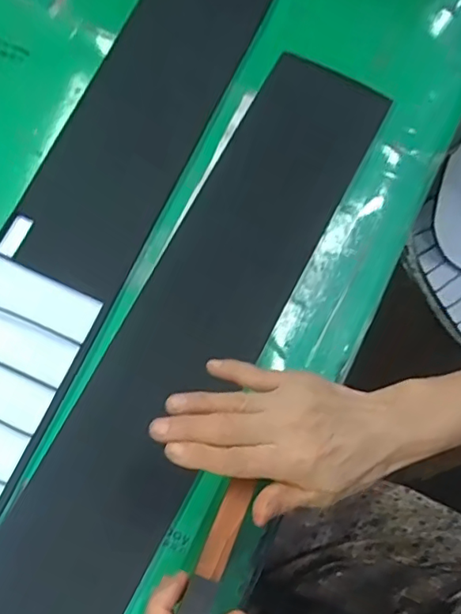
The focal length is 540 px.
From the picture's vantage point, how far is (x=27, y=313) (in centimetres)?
38.8

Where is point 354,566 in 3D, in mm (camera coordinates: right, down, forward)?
(102, 213, 405)

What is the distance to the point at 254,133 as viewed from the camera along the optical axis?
514 mm

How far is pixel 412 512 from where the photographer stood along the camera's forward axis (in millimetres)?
463

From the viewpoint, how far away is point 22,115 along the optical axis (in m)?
0.479

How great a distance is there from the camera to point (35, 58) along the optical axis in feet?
1.653

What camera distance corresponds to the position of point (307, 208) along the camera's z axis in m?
0.529

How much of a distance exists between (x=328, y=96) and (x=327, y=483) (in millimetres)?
324

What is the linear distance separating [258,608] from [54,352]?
0.267 meters

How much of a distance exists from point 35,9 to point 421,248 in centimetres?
56.6

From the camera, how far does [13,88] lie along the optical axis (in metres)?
0.493

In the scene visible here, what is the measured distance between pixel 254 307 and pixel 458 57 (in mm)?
253

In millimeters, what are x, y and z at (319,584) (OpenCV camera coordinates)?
(75, 227, 400)

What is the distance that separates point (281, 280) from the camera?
554 millimetres

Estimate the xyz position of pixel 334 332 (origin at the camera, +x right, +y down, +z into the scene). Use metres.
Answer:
(0.074, 0.028, 0.419)

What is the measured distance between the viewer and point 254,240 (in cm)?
53.9
